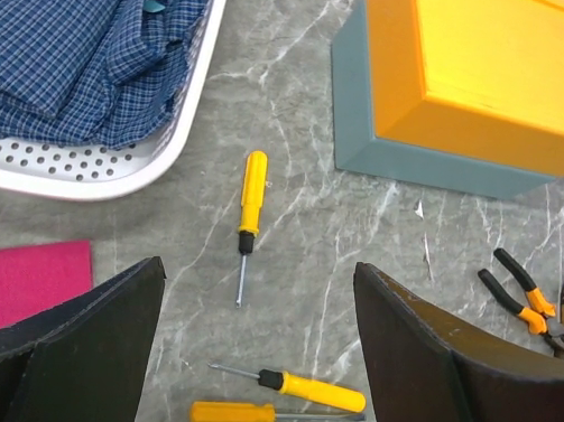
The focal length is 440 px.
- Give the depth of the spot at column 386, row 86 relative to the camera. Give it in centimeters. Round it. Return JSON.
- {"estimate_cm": 38}
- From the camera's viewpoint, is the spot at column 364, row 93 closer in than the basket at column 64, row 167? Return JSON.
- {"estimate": false}
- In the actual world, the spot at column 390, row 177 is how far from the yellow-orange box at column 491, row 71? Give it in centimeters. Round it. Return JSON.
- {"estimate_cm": 14}
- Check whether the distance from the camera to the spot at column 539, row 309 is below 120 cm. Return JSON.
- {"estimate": true}
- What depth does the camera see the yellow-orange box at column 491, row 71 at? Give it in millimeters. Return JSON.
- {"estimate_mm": 369}
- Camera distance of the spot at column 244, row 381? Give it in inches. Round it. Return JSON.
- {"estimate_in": 14}
